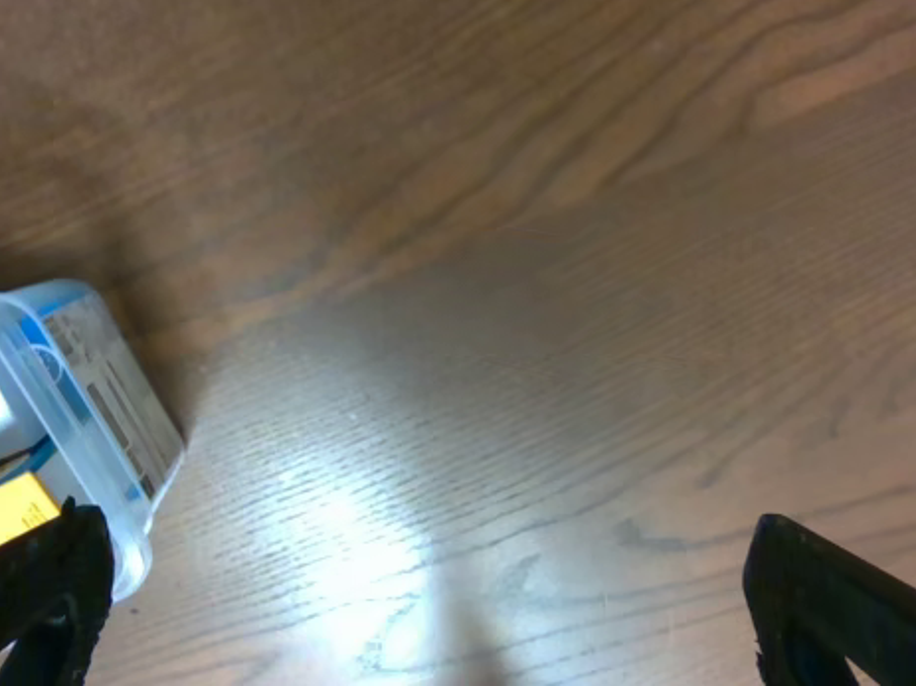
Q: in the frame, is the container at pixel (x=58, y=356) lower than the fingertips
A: No.
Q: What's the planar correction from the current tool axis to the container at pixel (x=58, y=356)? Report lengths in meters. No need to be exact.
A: Move the gripper 0.15 m left and 0.04 m down.
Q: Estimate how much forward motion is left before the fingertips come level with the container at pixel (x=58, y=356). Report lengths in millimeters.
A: About 152 mm, forward only.
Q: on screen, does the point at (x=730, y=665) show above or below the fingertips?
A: The point at (x=730, y=665) appears below the fingertips in the frame.
